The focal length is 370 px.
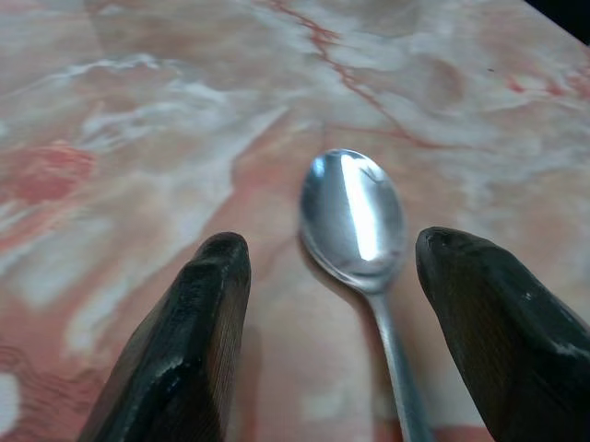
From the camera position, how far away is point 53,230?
0.149 metres

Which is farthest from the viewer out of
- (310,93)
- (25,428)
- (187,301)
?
(310,93)

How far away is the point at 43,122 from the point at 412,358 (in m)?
0.212

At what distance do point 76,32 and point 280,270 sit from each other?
25.6 centimetres

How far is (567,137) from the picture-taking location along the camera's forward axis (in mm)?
191

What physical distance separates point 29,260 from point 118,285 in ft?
0.127

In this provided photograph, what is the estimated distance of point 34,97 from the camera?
213mm

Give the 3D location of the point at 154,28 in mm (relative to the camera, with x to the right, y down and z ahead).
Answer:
(-103, -140, 276)

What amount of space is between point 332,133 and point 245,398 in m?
0.131

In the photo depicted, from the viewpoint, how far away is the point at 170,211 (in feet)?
0.510

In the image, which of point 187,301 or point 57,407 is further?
point 57,407

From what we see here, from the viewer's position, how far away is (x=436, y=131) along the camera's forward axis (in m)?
0.193

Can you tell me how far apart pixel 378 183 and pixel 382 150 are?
40mm

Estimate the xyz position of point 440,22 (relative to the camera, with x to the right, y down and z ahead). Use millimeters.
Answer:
(113, -149, 284)

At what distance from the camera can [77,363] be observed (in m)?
0.114

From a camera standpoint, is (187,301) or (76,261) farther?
(76,261)

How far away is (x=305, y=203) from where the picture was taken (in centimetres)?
14.9

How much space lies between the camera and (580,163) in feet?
0.580

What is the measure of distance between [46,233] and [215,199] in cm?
6.8

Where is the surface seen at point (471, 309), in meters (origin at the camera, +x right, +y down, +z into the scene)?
(0.036, 0.019, 0.075)

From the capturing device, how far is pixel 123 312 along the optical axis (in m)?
0.125

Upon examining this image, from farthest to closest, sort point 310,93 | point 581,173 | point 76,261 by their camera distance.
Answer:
point 310,93, point 581,173, point 76,261
